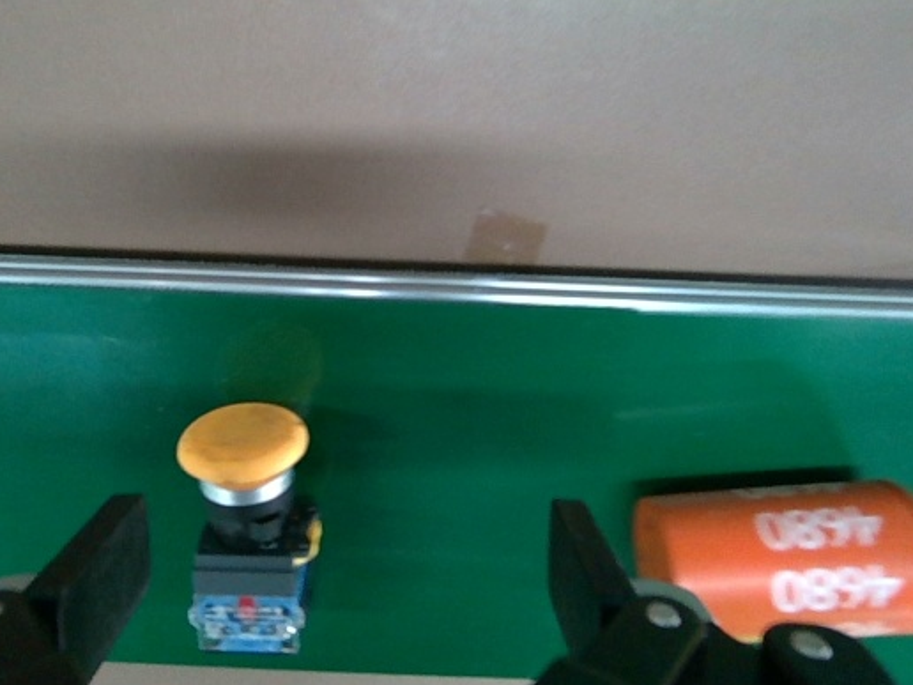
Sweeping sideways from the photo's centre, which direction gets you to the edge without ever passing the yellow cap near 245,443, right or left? Right.
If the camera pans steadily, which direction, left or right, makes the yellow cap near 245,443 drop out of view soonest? Right.
